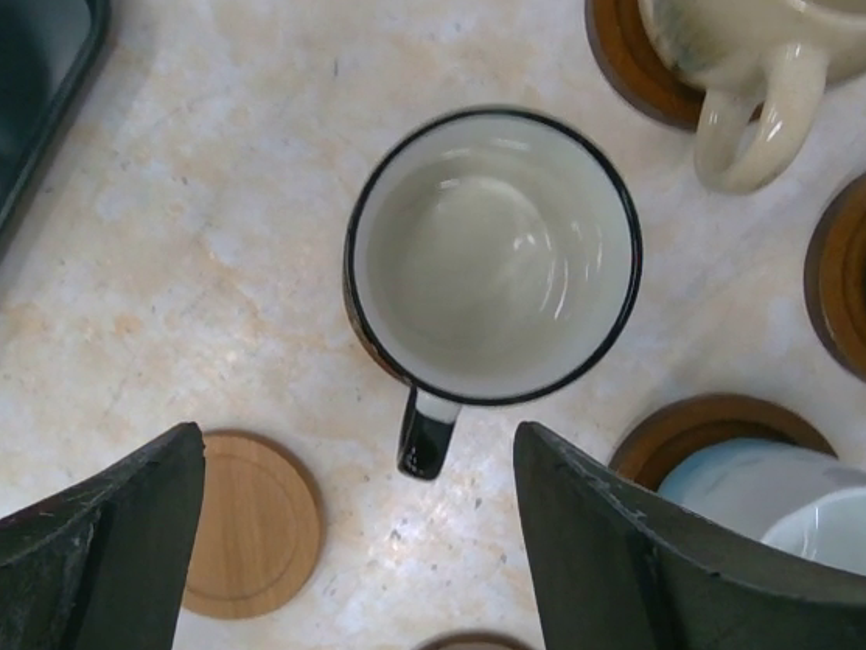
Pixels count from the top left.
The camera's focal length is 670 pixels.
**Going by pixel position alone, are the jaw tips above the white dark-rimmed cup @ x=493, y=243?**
no

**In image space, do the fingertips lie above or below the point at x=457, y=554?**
above

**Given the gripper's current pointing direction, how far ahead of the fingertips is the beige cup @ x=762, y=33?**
5.1in

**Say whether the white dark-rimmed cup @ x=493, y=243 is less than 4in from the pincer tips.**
no

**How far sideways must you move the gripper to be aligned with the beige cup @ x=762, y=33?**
right 5.0in

